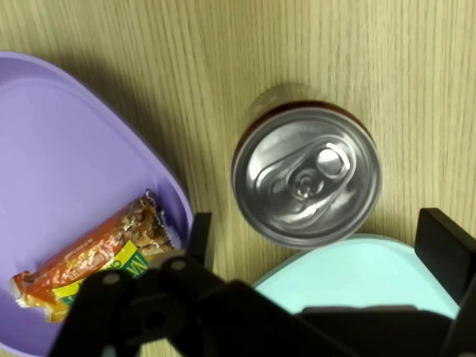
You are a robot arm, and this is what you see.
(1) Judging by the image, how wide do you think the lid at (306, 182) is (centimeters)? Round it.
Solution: 5 centimeters
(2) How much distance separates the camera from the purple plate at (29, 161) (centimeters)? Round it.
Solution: 25 centimeters
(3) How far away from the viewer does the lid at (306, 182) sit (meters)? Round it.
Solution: 0.14 meters
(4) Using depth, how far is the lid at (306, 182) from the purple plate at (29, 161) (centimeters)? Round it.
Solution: 20 centimeters
